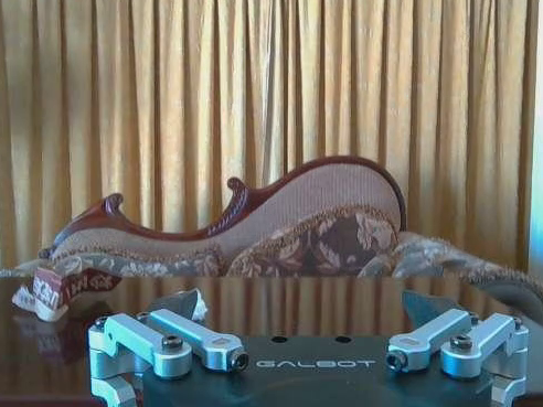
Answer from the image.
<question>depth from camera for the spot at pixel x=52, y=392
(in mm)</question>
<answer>438 mm</answer>
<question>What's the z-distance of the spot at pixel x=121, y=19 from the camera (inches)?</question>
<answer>97.3 in</answer>
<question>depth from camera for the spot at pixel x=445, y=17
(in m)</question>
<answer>2.558 m</answer>
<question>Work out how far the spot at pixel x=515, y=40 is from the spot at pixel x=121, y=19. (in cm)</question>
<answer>234.2 cm</answer>
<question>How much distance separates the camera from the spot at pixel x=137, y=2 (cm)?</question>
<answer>247.0 cm</answer>
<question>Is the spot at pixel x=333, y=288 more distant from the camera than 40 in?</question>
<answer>no</answer>
